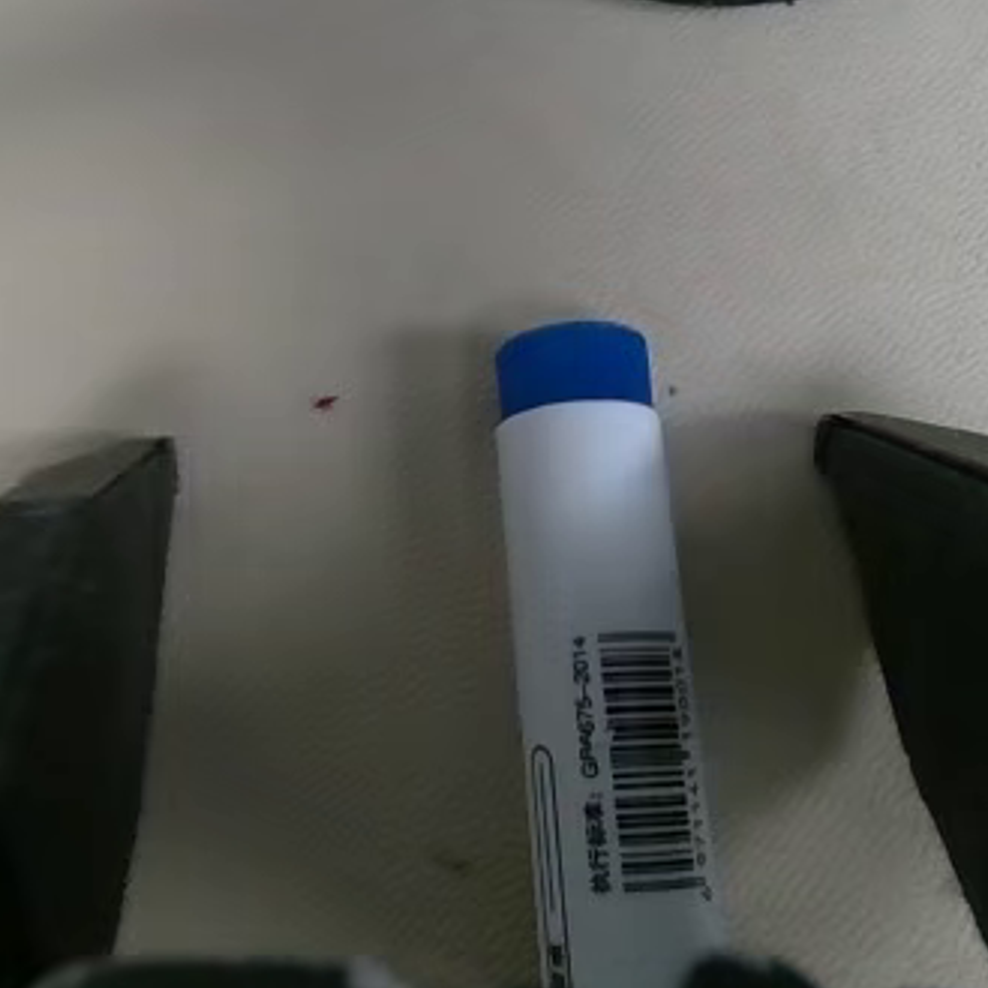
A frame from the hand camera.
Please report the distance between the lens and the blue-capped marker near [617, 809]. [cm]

8.4 cm.

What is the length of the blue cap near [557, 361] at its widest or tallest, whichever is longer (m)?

0.012 m.

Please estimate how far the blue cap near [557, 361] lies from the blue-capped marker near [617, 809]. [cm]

3.4 cm.

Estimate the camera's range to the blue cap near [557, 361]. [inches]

3.8 in.

